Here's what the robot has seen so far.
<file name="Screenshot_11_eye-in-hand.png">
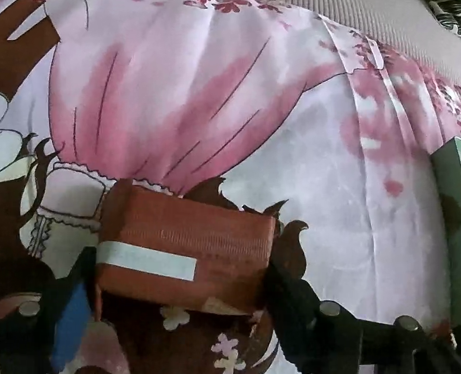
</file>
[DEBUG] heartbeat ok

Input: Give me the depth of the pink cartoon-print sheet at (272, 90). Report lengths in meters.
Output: 0.175
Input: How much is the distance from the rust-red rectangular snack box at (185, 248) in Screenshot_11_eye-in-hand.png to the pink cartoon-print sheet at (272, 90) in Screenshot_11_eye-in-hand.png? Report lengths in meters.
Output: 0.119
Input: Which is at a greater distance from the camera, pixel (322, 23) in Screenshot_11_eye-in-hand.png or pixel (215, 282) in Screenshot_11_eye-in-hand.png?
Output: pixel (322, 23) in Screenshot_11_eye-in-hand.png
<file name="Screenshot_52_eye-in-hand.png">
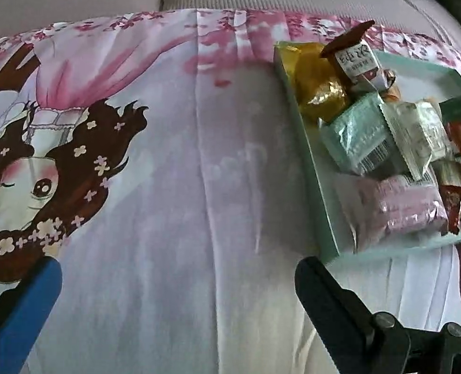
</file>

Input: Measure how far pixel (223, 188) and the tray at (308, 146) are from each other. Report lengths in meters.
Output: 0.074
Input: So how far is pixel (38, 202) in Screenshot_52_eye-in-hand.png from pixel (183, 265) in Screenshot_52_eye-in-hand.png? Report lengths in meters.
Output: 0.137
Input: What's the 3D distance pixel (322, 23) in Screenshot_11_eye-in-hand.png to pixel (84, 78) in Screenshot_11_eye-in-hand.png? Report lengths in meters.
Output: 0.223
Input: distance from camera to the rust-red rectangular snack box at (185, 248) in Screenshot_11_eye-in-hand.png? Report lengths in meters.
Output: 0.100
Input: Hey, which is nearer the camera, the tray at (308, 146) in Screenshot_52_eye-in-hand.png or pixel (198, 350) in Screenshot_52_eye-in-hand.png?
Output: pixel (198, 350) in Screenshot_52_eye-in-hand.png
